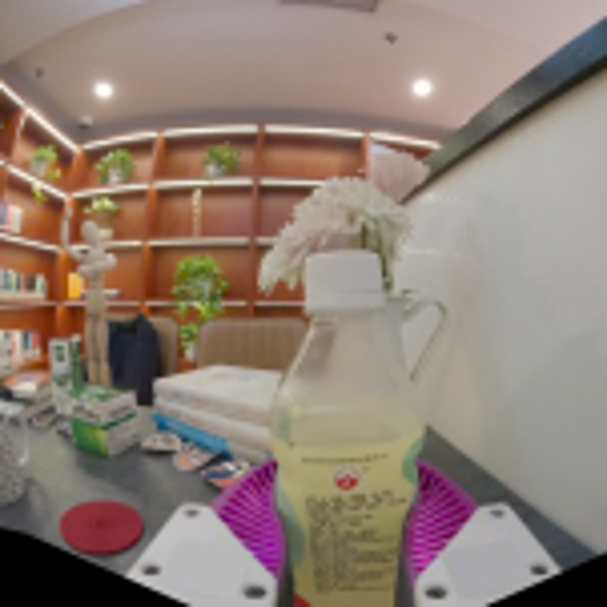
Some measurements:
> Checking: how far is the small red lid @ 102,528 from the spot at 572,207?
495 mm.
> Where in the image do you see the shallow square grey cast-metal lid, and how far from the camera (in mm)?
No shallow square grey cast-metal lid in this image.
